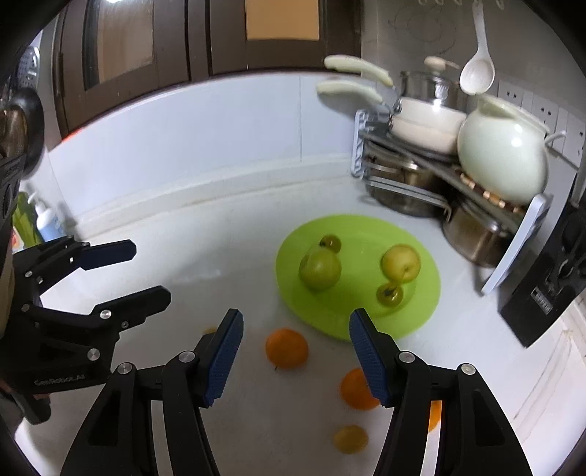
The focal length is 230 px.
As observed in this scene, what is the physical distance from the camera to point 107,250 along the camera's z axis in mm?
135

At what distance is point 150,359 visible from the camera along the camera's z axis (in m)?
0.20

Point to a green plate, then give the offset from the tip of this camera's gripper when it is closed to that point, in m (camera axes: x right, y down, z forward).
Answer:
(421, 315), offset (0.140, 0.036, 0.090)

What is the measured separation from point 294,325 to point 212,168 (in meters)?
0.36

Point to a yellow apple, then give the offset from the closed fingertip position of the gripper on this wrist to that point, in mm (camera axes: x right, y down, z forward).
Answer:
[401,263], offset (124, -23, 120)

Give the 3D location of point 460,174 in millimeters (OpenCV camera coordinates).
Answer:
(239, -113, 252)

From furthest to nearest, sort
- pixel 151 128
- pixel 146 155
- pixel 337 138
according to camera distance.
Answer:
pixel 337 138 > pixel 146 155 > pixel 151 128

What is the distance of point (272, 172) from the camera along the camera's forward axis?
0.46 metres

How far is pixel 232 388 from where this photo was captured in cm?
18.5

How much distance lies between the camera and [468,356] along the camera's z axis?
187 mm

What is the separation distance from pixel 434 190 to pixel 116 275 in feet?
1.89

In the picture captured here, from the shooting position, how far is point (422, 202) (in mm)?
363

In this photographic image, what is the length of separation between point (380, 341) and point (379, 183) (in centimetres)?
32.1

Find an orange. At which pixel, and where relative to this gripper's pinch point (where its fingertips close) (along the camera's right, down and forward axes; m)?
[286, 347], offset (-0.010, 0.048, 0.057)

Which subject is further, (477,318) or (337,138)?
(337,138)

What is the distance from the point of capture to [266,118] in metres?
0.39

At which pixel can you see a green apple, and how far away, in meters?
(319, 269), 0.243 meters

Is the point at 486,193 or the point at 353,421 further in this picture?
the point at 486,193

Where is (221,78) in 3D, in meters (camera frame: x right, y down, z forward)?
(-0.145, -0.335, 0.326)

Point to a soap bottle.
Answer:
(46, 220)

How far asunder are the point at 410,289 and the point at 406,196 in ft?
0.62

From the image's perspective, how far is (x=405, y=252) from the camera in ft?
0.82
